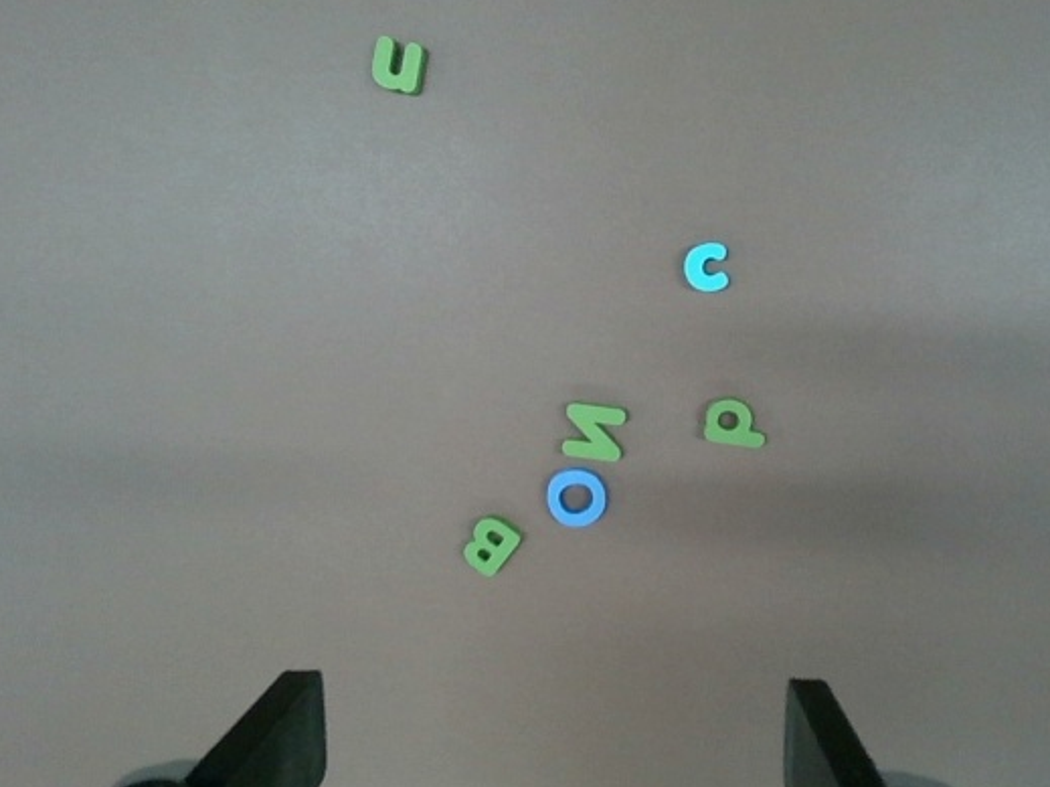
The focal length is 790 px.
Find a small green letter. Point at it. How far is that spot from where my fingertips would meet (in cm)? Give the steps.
Where the fingertips would meet: at (556, 716), depth: about 16.4 cm
Small green letter: at (498, 541), depth: about 44.6 cm
Forward = object depth - fingertip depth = 44.6 - 16.4 = 28.2 cm
Right of the fingertips: about -5.0 cm
Down from the fingertips: about 0.7 cm
Straight-line distance = sqrt(forward^2 + right^2 + down^2) = sqrt(28.2^2 + (-5.0)^2 + 0.7^2) = 28.6 cm
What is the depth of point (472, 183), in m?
0.408
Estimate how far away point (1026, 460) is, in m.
0.434
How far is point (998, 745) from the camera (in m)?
0.469
